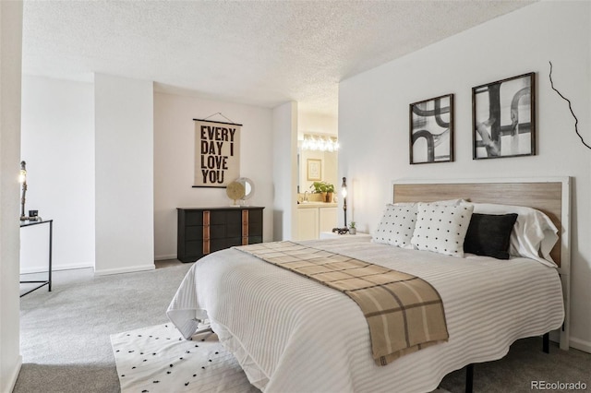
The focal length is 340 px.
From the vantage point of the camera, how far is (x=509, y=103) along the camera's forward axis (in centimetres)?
274

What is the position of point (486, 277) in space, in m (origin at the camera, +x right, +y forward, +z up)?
(1.09, 1.94, -0.46)

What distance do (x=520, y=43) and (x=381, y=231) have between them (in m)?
1.86

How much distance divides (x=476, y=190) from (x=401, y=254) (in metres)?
1.01

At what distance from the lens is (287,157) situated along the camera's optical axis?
572 centimetres

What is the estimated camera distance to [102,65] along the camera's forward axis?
3.99 meters

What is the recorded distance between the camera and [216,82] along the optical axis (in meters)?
4.66

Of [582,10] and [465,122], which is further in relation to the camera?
[465,122]

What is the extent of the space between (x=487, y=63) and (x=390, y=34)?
876mm

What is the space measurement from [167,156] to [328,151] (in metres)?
3.10

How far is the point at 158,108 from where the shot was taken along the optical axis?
5.16 meters

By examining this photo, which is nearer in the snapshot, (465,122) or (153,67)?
(465,122)

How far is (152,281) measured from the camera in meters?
3.98

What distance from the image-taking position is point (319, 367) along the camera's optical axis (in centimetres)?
130

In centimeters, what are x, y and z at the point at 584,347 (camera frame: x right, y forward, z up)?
(198, 234, -104)

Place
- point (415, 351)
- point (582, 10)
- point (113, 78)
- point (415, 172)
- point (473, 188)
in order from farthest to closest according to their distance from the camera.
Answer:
1. point (113, 78)
2. point (415, 172)
3. point (473, 188)
4. point (582, 10)
5. point (415, 351)

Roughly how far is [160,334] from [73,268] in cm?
297

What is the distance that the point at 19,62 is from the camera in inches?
79.8

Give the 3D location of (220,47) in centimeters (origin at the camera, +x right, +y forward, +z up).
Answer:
(-77, 347, 152)

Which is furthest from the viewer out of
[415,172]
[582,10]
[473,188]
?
[415,172]

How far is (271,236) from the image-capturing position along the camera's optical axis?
20.2 ft

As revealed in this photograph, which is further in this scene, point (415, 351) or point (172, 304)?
point (172, 304)

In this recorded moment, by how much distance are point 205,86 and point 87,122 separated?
1.71 m
